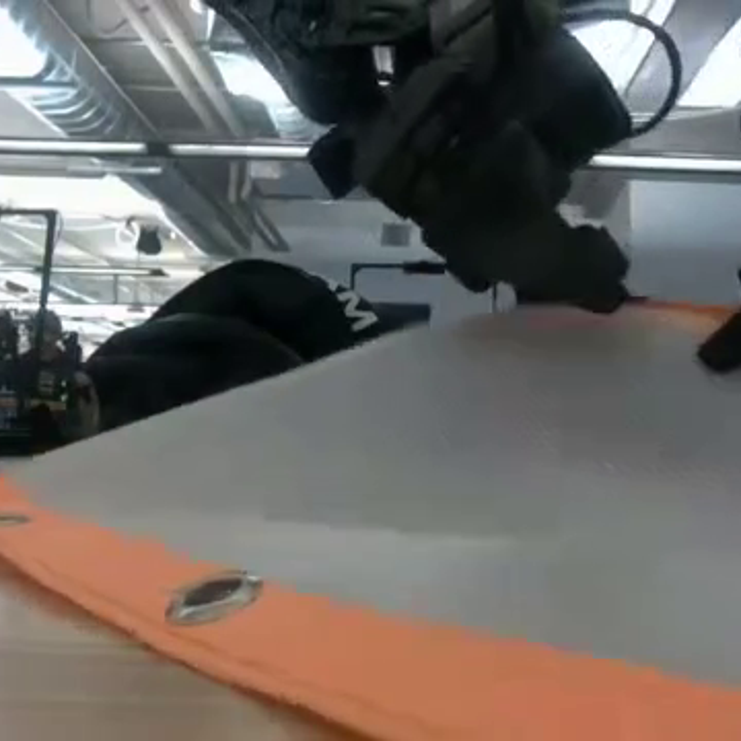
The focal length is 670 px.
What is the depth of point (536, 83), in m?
0.304
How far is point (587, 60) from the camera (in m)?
0.295
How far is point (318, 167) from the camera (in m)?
0.381
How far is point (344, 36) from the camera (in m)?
0.347
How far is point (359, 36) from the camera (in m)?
0.347
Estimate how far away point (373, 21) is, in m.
0.348
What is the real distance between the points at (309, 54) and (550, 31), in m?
0.129
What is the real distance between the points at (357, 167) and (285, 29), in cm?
15.4
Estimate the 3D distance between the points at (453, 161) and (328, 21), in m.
0.142
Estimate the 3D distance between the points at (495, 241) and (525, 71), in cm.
10.0
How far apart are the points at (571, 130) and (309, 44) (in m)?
0.143
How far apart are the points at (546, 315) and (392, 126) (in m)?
0.127
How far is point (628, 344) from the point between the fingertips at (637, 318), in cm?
3.0
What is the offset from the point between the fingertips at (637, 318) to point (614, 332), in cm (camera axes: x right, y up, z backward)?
0.0, -0.4, -3.1
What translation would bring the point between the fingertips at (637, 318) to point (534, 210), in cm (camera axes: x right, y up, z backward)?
-4.2, 4.2, 0.4
